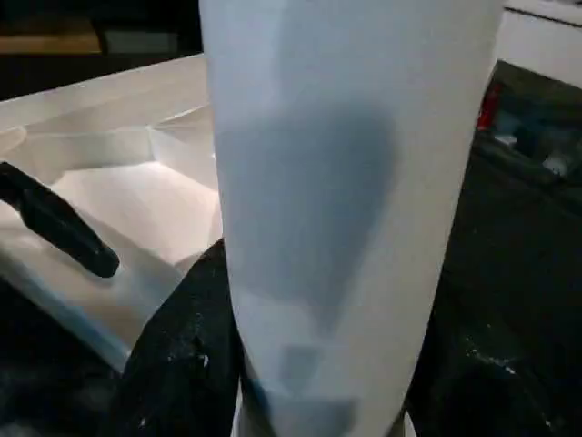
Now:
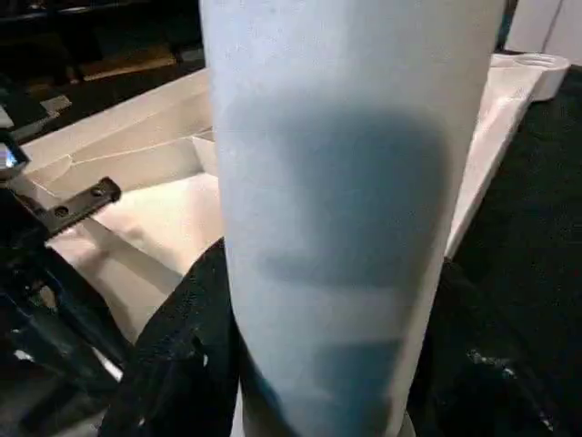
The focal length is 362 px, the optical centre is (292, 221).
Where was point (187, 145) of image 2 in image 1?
[134, 141]
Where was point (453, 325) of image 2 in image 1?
on the gripper
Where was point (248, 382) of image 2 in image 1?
on the gripper
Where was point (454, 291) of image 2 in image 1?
on the gripper
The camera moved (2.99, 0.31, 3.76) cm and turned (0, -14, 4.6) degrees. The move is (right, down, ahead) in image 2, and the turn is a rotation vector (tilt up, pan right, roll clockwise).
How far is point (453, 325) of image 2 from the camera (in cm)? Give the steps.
Match in image 1: it moves with the camera, so can't triangulate
Estimated depth ≈ 6.9 cm
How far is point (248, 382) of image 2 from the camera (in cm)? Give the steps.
Match in image 1: it moves with the camera, so can't triangulate
Estimated depth ≈ 7.4 cm
